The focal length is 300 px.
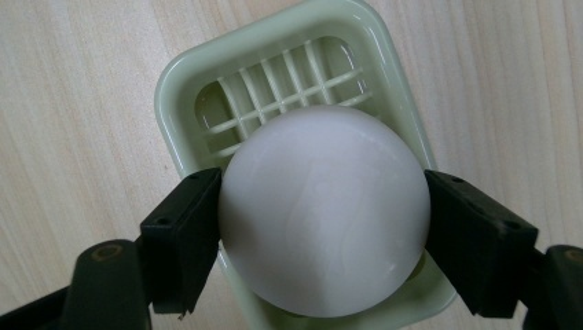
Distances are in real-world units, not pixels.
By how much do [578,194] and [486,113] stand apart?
5.8cm

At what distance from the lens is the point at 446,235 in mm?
78

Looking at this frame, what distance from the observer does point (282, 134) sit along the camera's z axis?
0.072 meters

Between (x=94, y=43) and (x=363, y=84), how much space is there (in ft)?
0.393

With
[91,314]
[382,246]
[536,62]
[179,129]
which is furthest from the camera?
[536,62]

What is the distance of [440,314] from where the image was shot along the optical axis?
146 mm

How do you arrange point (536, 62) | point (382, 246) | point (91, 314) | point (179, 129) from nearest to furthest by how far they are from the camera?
point (91, 314)
point (382, 246)
point (179, 129)
point (536, 62)

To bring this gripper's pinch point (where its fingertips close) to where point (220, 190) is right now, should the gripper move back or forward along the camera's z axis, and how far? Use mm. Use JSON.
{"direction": "back", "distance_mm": 25}

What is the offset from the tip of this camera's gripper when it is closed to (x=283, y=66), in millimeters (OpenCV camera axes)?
(-12, -45, 5)

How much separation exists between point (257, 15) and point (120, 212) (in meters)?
0.111

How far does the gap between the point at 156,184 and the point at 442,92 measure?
0.137m

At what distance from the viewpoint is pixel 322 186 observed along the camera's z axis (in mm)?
71

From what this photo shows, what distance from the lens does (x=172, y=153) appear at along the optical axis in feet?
0.346

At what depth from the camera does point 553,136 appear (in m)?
0.134

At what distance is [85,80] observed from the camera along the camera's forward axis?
13.5 centimetres

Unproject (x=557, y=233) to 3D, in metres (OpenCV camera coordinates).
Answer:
(0.125, 0.032, 0.139)

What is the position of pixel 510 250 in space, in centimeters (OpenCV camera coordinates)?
(4.5, 1.8, 6.1)

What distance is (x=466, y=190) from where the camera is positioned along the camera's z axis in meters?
0.076

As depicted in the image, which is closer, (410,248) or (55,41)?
(410,248)

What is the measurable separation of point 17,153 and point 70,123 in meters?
0.030

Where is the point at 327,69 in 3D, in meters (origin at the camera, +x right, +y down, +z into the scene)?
(0.015, -0.039, 0.124)

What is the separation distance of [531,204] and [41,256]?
0.236 m

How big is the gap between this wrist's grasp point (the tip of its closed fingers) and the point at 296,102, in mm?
34

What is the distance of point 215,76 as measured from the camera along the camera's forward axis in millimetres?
108

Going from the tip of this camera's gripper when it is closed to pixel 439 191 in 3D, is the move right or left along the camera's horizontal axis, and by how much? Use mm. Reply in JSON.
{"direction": "right", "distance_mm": 31}

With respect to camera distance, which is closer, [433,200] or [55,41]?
[433,200]

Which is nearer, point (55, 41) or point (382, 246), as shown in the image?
point (382, 246)
